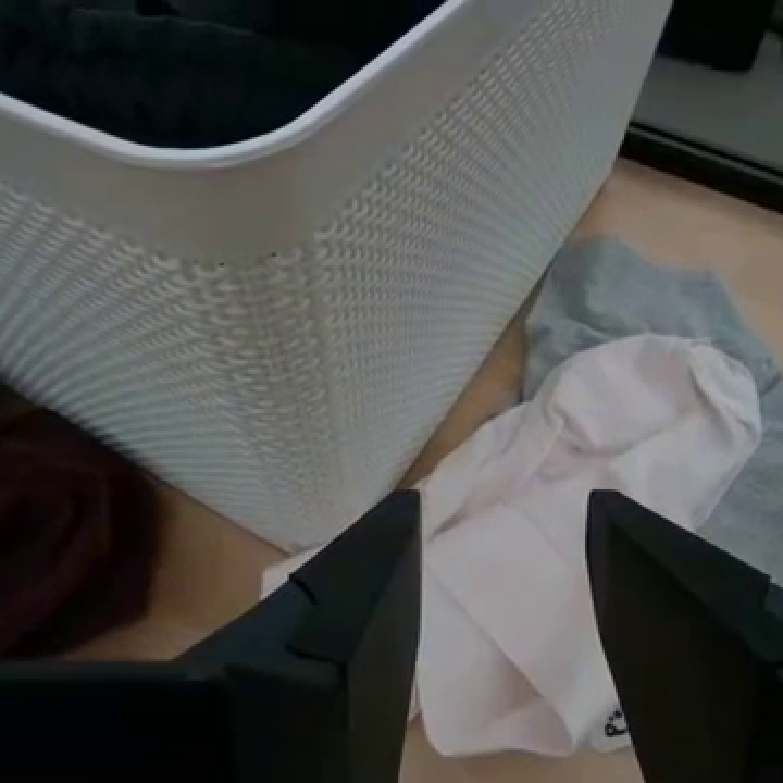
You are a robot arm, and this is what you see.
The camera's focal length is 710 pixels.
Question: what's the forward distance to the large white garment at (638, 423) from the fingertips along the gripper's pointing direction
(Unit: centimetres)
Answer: Roughly 20.4 cm.

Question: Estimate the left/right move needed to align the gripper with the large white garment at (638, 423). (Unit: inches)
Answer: 3.2 in to the right.

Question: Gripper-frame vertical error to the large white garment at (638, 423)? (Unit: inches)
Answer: 2.8 in down.

